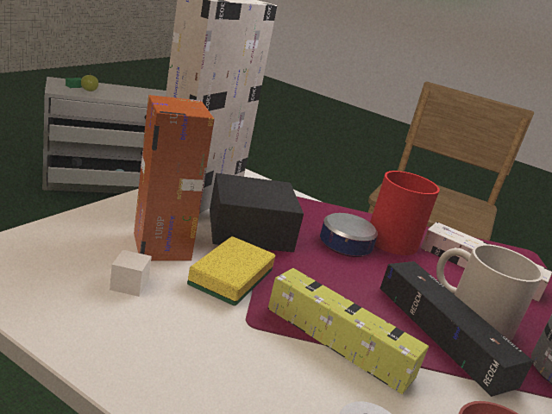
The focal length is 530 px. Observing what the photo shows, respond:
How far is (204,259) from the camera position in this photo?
659mm

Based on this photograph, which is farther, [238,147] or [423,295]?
[238,147]

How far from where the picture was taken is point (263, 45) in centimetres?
81.0

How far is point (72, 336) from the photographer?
1.744 feet

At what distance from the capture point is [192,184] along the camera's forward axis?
2.137ft

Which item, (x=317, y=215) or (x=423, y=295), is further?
(x=317, y=215)

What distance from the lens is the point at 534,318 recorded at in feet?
2.445

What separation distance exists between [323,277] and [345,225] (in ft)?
0.376

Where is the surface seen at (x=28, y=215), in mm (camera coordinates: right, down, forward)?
(-1034, 34, 2226)

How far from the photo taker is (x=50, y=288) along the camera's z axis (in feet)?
1.943

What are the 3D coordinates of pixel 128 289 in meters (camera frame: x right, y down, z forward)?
(-0.169, 0.094, 0.609)

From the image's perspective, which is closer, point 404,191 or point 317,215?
point 404,191

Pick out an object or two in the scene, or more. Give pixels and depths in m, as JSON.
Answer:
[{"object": "sponge", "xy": [231, 270], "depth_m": 0.649}, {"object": "box", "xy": [348, 329], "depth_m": 0.571}, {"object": "cube", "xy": [130, 272], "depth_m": 0.600}, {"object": "can", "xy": [348, 235], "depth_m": 0.785}]

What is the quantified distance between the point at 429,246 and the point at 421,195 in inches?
4.40

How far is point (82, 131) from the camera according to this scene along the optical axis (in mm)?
2288

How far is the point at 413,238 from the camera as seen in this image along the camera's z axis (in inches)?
32.67

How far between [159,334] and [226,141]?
352 mm

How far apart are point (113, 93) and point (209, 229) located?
6.179 ft
